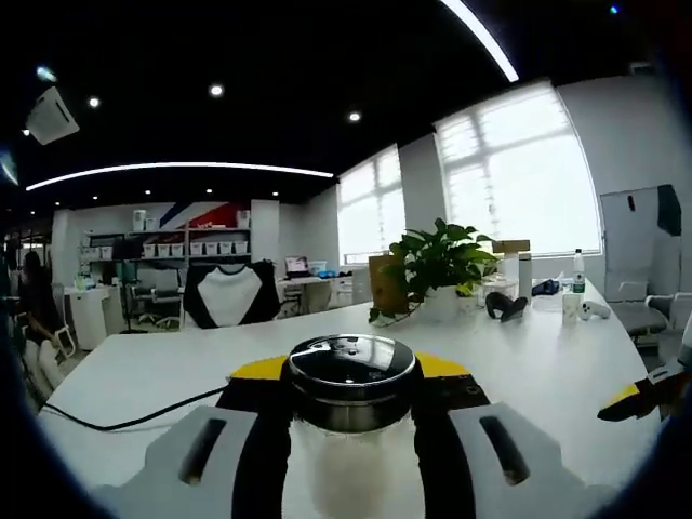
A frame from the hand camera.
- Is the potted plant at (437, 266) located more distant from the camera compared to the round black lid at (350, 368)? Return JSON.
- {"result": true}
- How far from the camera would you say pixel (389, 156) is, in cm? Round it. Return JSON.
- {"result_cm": 315}
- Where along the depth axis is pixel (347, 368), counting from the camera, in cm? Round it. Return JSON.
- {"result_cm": 8}
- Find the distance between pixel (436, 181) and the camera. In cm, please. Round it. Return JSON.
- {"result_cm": 249}
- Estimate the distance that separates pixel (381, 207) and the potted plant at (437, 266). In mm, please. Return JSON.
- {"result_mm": 2743}
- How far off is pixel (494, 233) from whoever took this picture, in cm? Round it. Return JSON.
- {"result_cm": 200}
